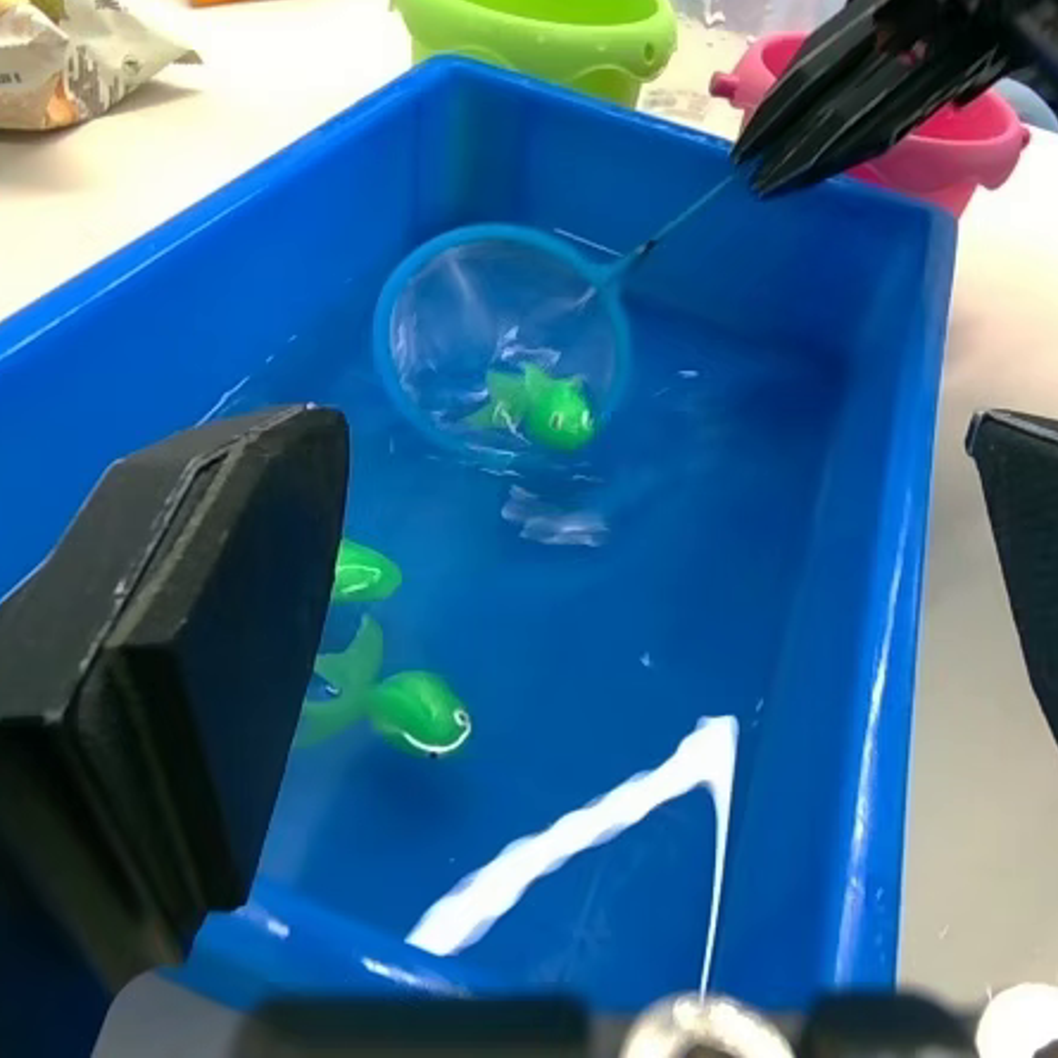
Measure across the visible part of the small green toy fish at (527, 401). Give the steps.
Actual size ≈ 3.3 cm
Edges: (488, 390), (593, 420)
Apparent size = √((593 − 488)² + (420 − 390)²) = 109 px
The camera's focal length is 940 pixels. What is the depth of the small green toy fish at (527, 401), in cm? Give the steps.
Depth = focal length × actual size / apparent size = 940 × 3.3 / 109 = 28.5 cm
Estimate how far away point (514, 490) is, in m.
0.258
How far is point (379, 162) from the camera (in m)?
0.296
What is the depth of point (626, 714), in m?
0.214
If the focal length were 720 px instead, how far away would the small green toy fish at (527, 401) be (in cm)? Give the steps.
Depth = focal length × actual size / apparent size = 720 × 3.3 / 109 = 21.8 cm
